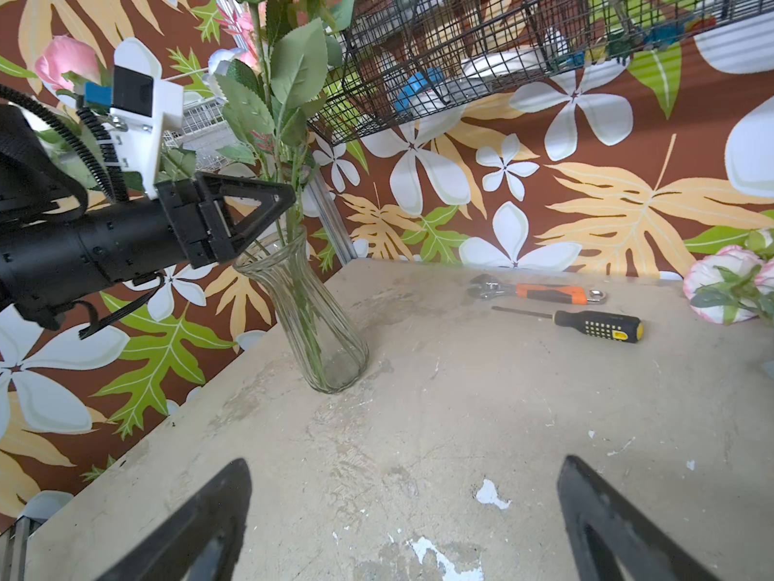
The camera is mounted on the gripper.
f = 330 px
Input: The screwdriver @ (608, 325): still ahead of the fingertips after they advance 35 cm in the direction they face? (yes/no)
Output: no
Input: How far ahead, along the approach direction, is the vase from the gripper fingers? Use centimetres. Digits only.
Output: 30.8
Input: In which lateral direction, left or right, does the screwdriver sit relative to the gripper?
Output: right
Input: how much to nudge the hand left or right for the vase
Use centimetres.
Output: left 10.5
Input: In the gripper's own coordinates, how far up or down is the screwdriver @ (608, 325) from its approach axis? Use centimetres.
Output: down 11.1
